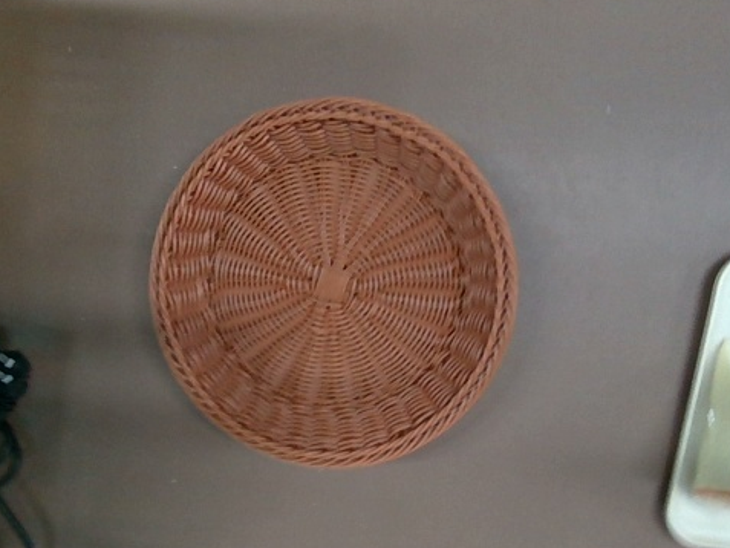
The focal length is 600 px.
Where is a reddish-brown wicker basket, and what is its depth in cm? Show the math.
Position in the image: (335, 267)
Edge pixels: (150, 282), (516, 282)
Apparent span = 516 - 150 = 366 px
Actual span ≈ 29.2 cm
Depth = focal length × actual span / apparent span = 600 × 29.2 / 366 = 47.9 cm
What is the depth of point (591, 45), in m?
0.486
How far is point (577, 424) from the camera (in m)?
0.528
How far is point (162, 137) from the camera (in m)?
0.519
